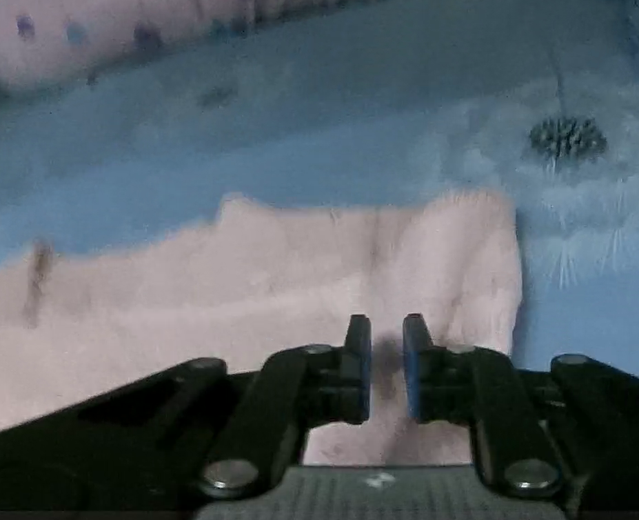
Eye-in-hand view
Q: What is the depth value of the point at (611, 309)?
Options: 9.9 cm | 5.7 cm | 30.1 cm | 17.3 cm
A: 17.3 cm
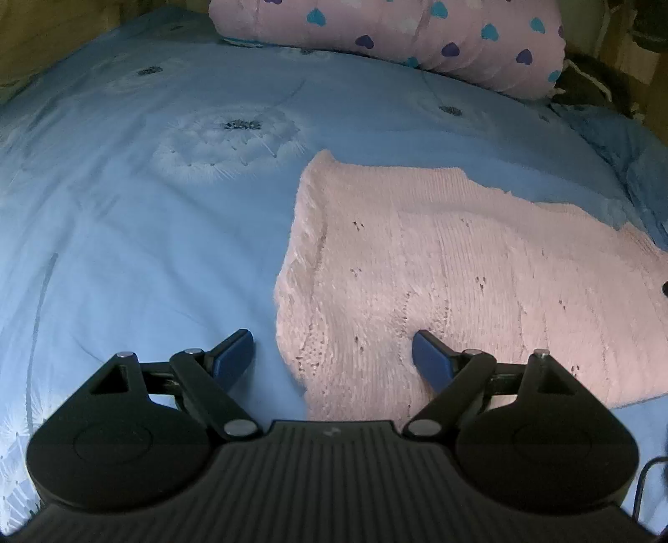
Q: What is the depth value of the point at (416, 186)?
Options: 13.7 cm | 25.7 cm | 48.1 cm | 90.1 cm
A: 25.7 cm
